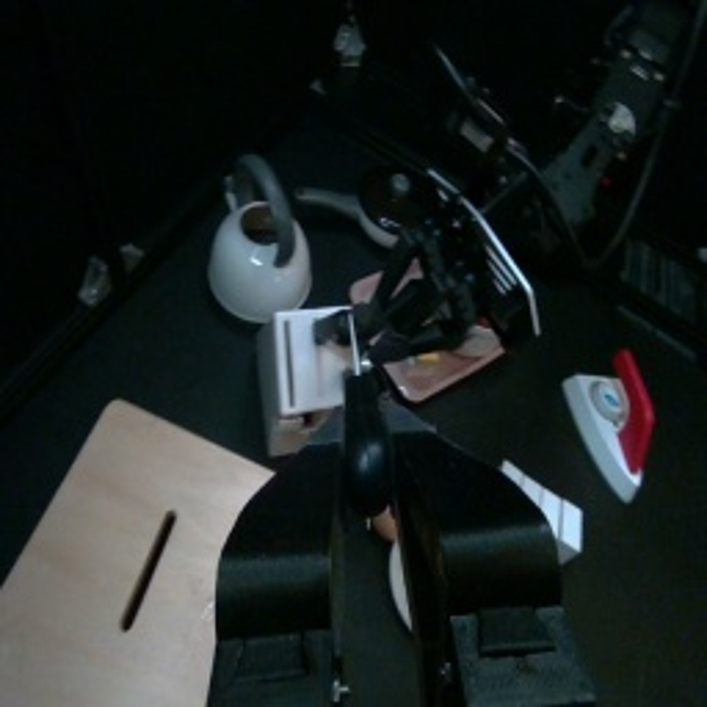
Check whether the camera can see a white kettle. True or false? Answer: true
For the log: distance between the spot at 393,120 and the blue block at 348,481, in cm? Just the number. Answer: no blue block visible
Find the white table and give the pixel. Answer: white table not visible
